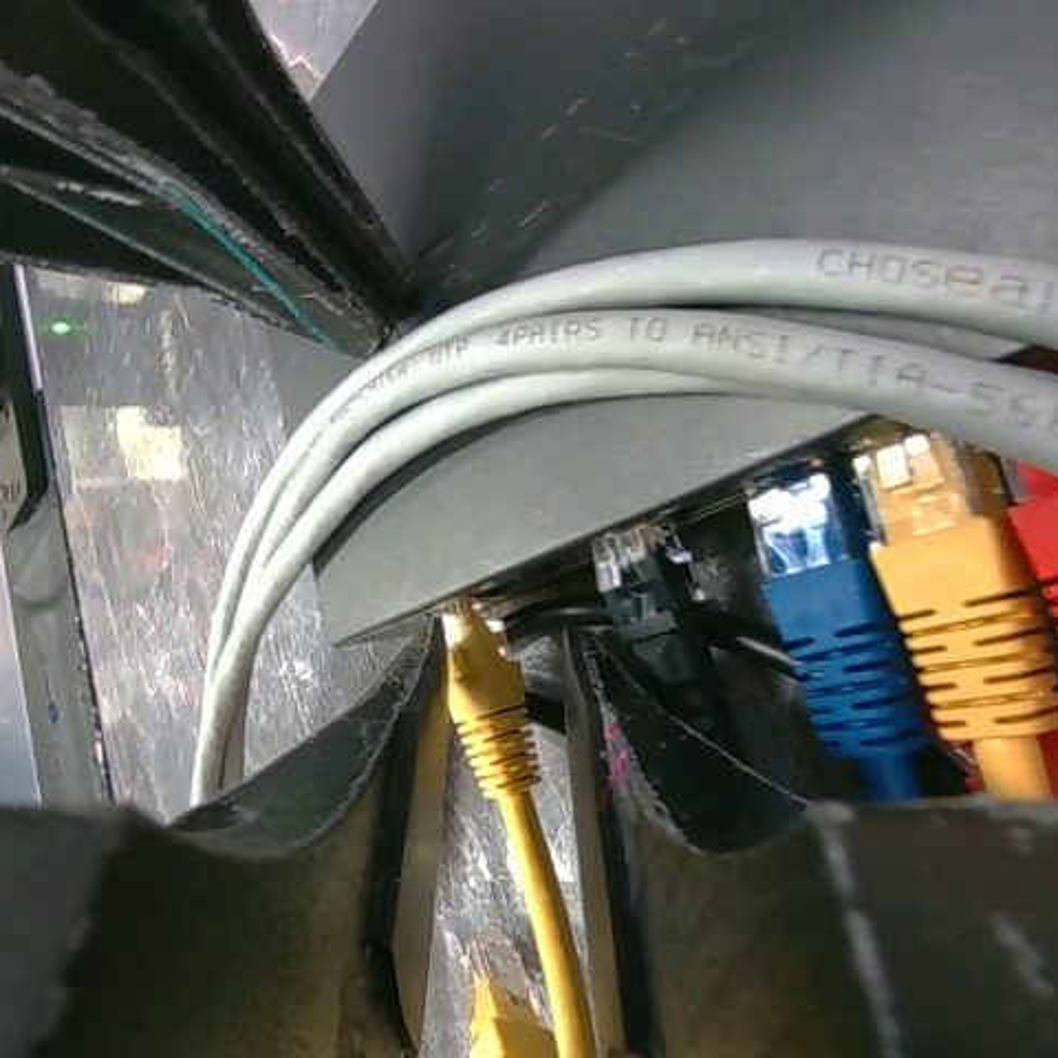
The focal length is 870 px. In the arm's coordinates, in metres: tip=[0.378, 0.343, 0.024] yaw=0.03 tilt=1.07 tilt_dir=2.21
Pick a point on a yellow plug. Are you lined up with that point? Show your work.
Yellow plug: pixel (490, 710)
Going straight down, the gripper lands at: (509, 651)
Offset right in the picture ~ 0.001 m
Offset up in the picture ~ -0.009 m
Picture right, in the arm's axes = (cos(yaw), sin(yaw)) = (cos(0.03), sin(0.03)) = (1.000, 0.030)
Picture up, in the arm's axes = (-sin(yaw), cos(yaw)) = (-0.030, 1.000)
Move = offset right * picture right + offset up * picture up = 0.001 * (1.000, 0.030) + (-0.009) * (-0.030, 1.000) = (0.001, -0.009) m
Target = tip + move = (0.378, 0.343) + (0.001, -0.009) = (0.379, 0.334) m
Length of the move = sqrt(0.001**2 + (-0.009)**2) = 0.009 m
Lined up (within 0.02 m)? 0.009 < 0.02, so yes
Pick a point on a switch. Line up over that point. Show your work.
Switch: pixel (746, 131)
Going straight down, the gripper lands at: (509, 651)
Offset right in the picture ~ 0.055 m
Offset up in the picture ~ 0.068 m
Picture right, in the arm's axes = (cos(yaw), sin(yaw)) = (cos(0.03), sin(0.03)) = (1.000, 0.030)
Picture up, in the arm's axes = (-sin(yaw), cos(yaw)) = (-0.030, 1.000)
Move = offset right * picture right + offset up * picture up = 0.055 * (1.000, 0.030) + 0.068 * (-0.030, 1.000) = (0.053, 0.070) m
Target = tip + move = (0.378, 0.343) + (0.053, 0.070) = (0.431, 0.413) m
Length of the move = sqrt(0.053**2 + 0.070**2) = 0.088 m
Lined up before the move (within 0.02 m)? 0.088 >= 0.02, so no
